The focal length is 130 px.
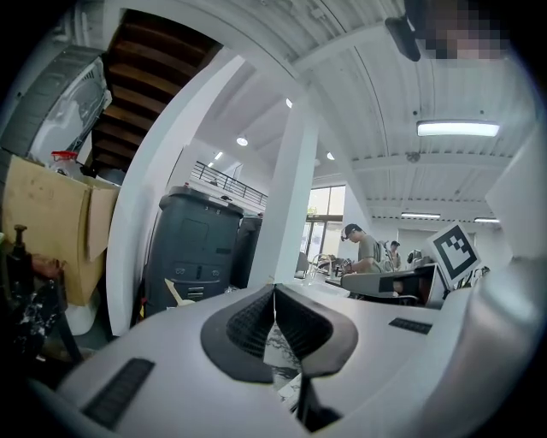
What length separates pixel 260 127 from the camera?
4.549 m

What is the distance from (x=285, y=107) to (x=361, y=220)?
5.221 m

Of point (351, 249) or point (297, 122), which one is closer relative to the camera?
point (297, 122)

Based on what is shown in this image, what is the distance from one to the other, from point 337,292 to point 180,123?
1903mm

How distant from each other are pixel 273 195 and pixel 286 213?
0.225 metres

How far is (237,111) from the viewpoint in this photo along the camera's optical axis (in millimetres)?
3866

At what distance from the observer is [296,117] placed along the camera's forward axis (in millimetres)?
1003

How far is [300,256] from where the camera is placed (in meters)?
1.710

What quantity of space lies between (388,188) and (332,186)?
387.0cm

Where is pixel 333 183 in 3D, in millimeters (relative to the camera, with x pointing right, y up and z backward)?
(3087, 1874, -6094)

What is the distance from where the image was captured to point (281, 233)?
780mm

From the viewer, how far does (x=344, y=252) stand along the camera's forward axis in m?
4.994

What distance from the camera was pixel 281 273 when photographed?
0.763 m

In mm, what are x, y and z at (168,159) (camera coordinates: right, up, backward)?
(-911, 532, -887)

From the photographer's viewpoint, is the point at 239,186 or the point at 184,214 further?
the point at 239,186

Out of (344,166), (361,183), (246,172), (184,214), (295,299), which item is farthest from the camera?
(246,172)

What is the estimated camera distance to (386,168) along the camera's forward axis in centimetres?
172.2
